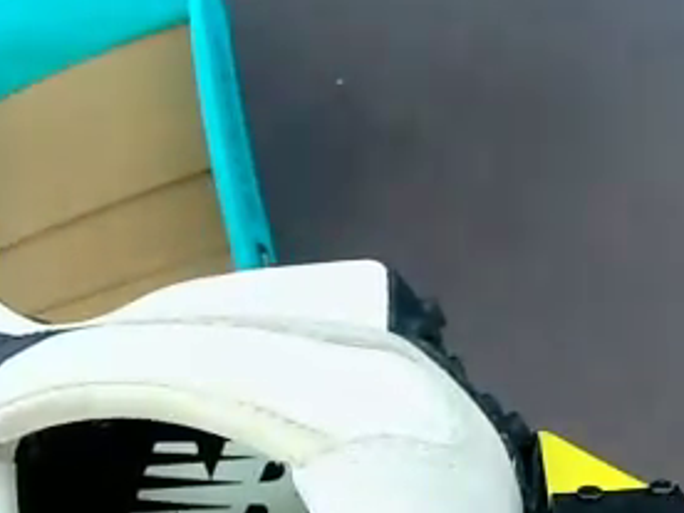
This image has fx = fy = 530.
> Find the distance between the spot at pixel (75, 395) and the camera.
3.5 inches.
> Tell me which of the spot at pixel (648, 60) and the spot at pixel (87, 395) is more distant from the lens.
The spot at pixel (648, 60).
> Give the depth of the spot at pixel (298, 8) relative to the camera.
17.4 inches.
